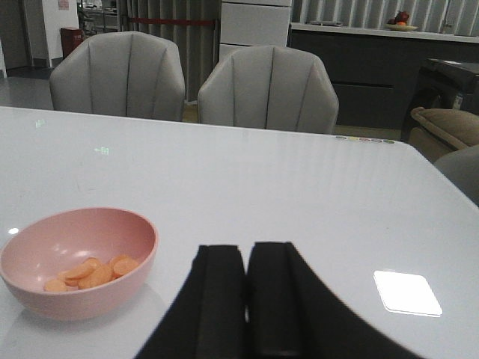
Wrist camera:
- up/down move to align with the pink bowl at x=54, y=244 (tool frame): down by 12.9 cm
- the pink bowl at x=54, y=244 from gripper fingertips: 31.9 cm
